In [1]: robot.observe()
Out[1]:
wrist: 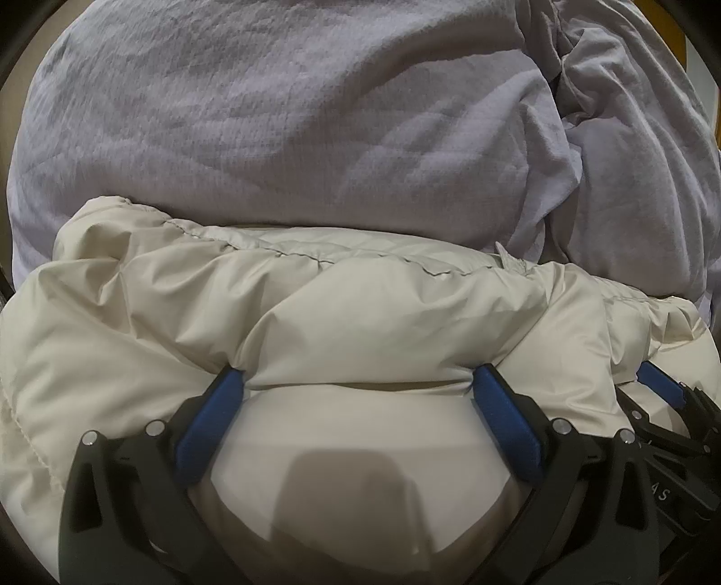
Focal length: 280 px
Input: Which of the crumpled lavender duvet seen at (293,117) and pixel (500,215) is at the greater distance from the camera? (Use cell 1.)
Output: pixel (500,215)
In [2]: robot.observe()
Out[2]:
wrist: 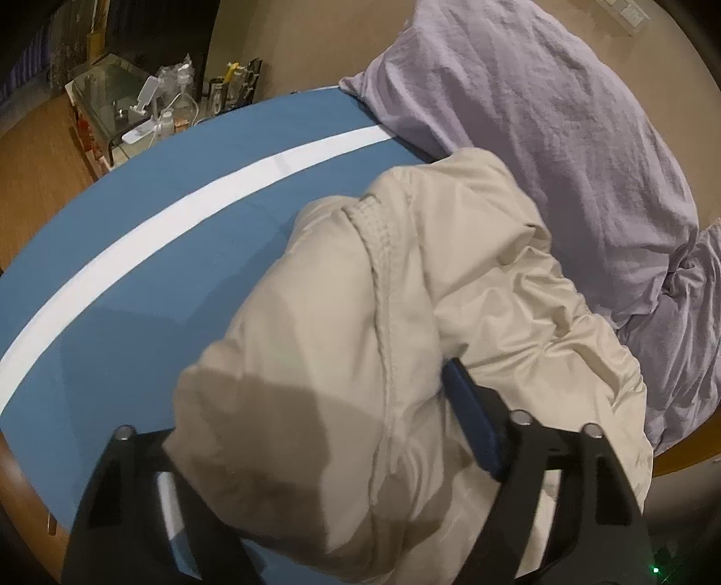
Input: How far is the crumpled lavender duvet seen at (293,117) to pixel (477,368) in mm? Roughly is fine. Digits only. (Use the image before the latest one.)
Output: 132
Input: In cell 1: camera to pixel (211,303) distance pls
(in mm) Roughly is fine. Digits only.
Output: 90
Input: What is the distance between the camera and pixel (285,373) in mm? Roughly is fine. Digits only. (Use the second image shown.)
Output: 76
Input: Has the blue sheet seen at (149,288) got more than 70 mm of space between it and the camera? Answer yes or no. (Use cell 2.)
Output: Yes
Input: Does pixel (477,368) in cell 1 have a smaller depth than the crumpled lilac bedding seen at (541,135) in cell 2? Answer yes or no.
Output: Yes
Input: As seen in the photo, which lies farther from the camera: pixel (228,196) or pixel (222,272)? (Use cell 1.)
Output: pixel (228,196)
